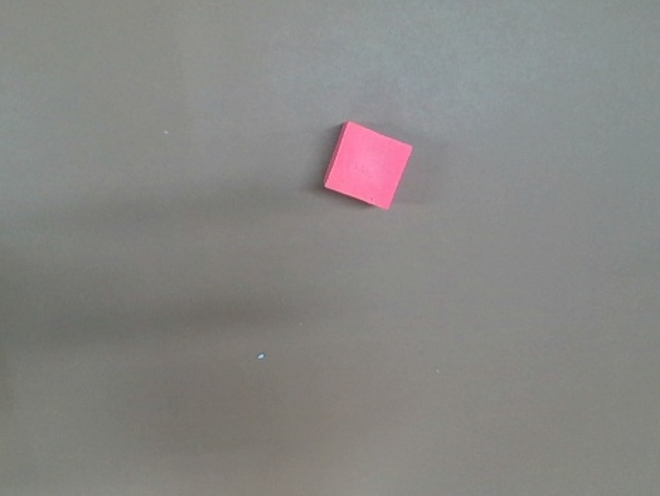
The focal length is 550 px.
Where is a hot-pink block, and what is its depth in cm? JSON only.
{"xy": [367, 165], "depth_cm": 48.5}
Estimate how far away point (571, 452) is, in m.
0.642
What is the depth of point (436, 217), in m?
0.554
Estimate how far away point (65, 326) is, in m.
0.586
